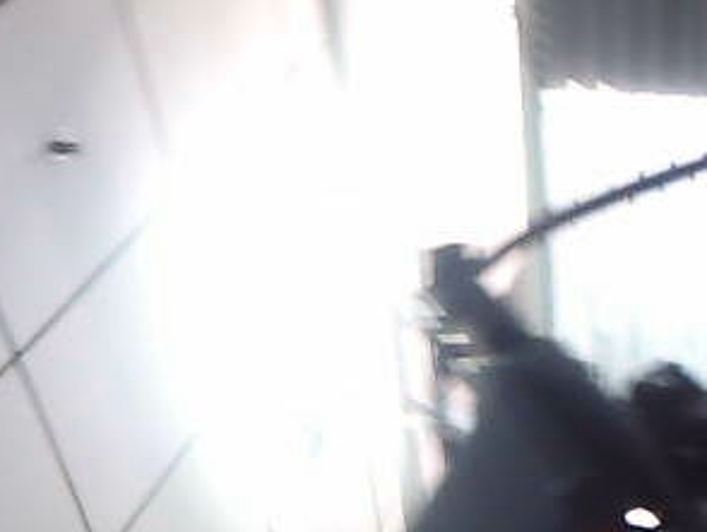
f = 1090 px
### How far away from the viewer does the spot at x=484, y=104 sit?
A: 1.80 metres
B: 2.86 metres
C: 1.13 metres
D: 4.54 metres
B

### Camera distance of the spot at x=335, y=155?
A: 1.95 metres
B: 2.82 metres
B

### Find the distance between the spot at x=220, y=184 and the spot at x=335, y=155.
A: 0.52 metres
B: 0.24 metres
A

### i need the depth for the spot at x=109, y=143
A: 0.71 metres
B: 1.20 metres
C: 2.03 metres
C

### What's the depth of the spot at x=306, y=95 in this frame?
A: 4.36 metres
B: 2.65 metres
C: 1.61 metres
D: 0.98 metres
B

